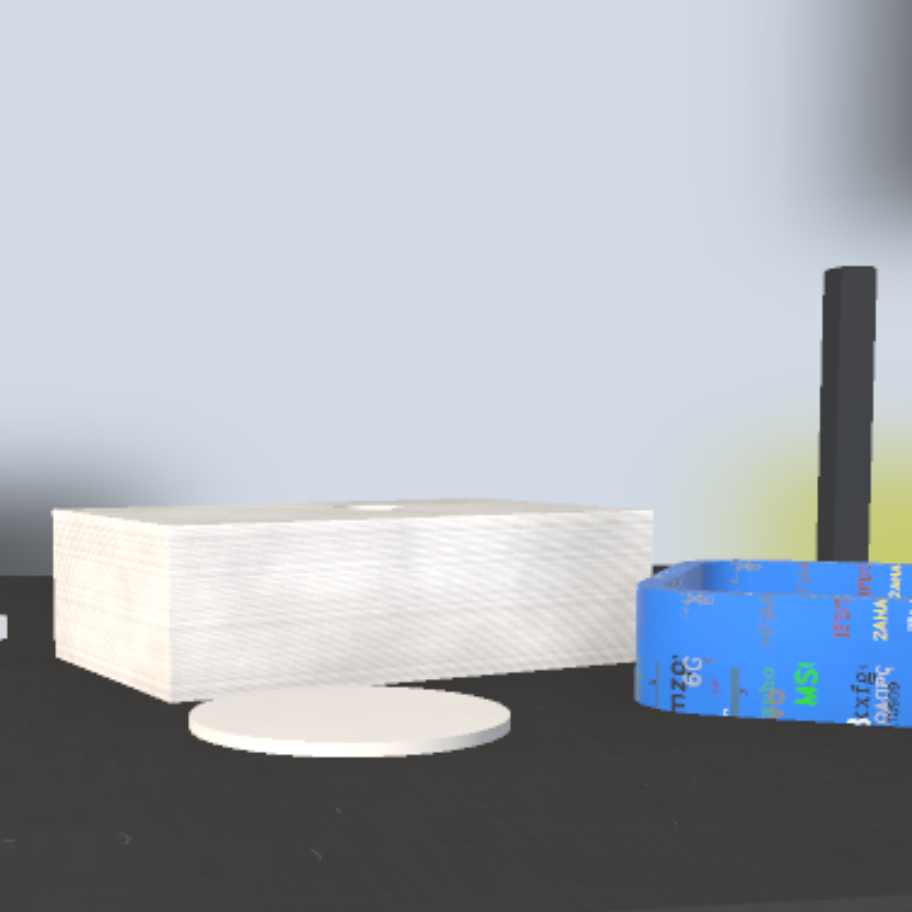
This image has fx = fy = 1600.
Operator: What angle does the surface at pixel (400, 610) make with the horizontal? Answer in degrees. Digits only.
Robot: 90
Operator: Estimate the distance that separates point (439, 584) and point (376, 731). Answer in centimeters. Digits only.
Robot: 13
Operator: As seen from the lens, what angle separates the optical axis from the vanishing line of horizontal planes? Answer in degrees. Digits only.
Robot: 1
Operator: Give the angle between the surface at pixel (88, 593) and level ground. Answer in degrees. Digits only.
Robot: 90
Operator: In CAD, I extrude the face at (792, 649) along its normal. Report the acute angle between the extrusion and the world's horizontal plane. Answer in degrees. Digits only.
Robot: 0
